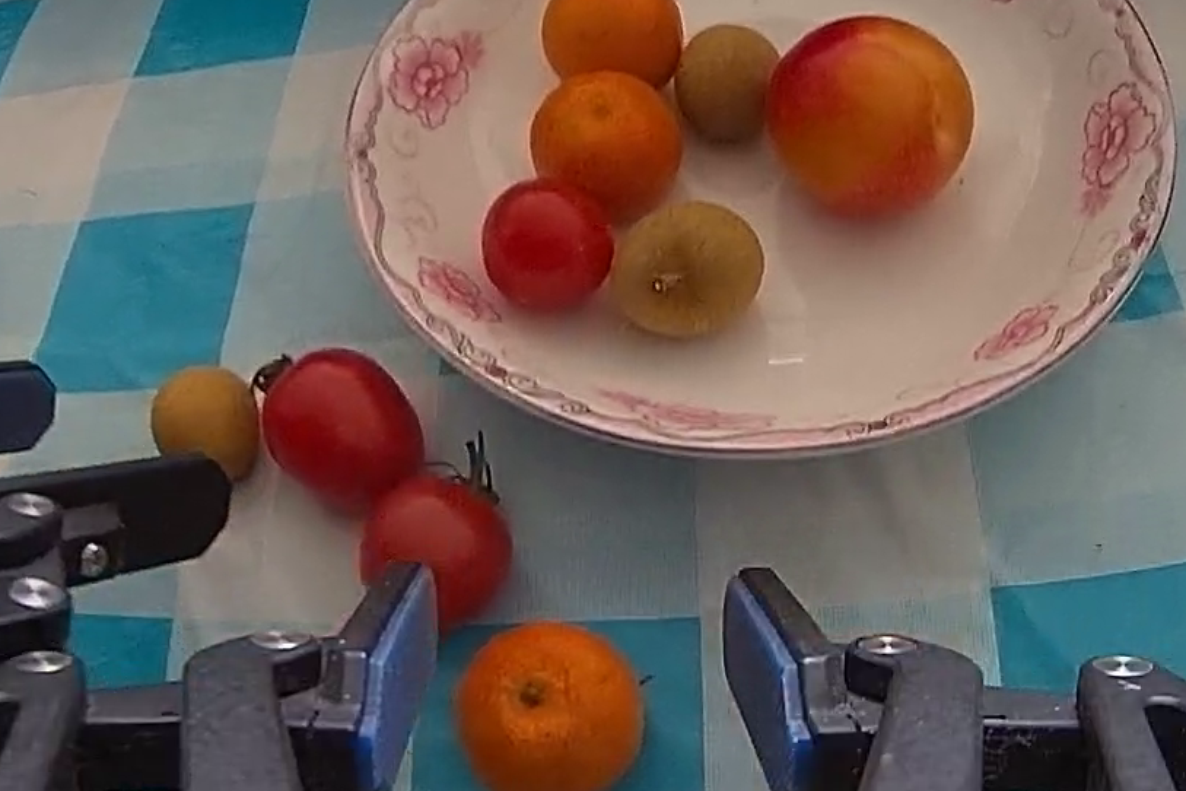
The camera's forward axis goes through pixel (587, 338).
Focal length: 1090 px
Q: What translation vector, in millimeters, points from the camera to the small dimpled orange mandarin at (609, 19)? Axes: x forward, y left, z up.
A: (242, -9, 74)
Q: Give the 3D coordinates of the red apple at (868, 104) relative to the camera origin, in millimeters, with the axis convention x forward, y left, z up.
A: (206, -59, 47)
